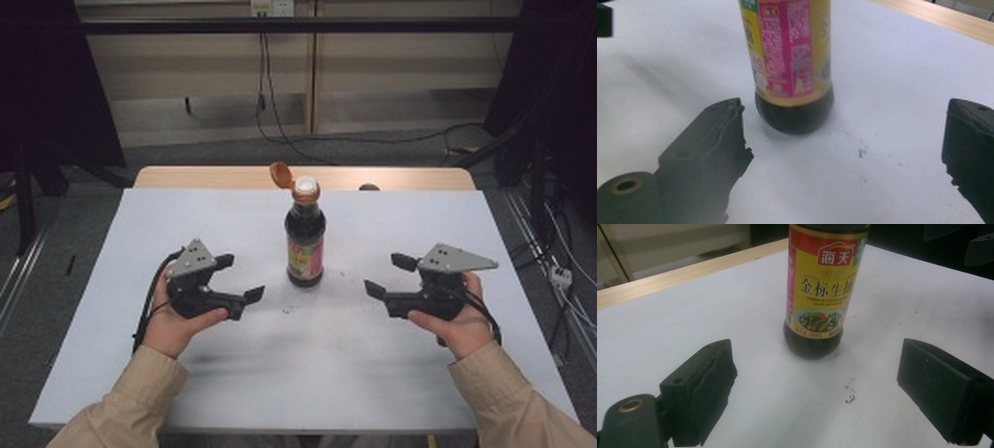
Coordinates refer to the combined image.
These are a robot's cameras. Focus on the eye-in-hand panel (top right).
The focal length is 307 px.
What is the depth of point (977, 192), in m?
0.08
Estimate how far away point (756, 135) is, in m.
0.25
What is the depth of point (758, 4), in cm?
18.2
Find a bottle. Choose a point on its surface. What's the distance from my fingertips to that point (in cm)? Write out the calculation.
Where the fingertips would meet: pixel (840, 116), depth: about 11.2 cm
Bottle: pixel (790, 44), depth: about 19.7 cm
Forward = object depth - fingertip depth = 19.7 - 11.2 = 8.5 cm
Right of the fingertips: about -2.5 cm
Down from the fingertips: about -4.1 cm
Distance = sqrt(forward^2 + right^2 + down^2) = sqrt(8.5^2 + (-2.5)^2 + (-4.1)^2) = 9.8 cm
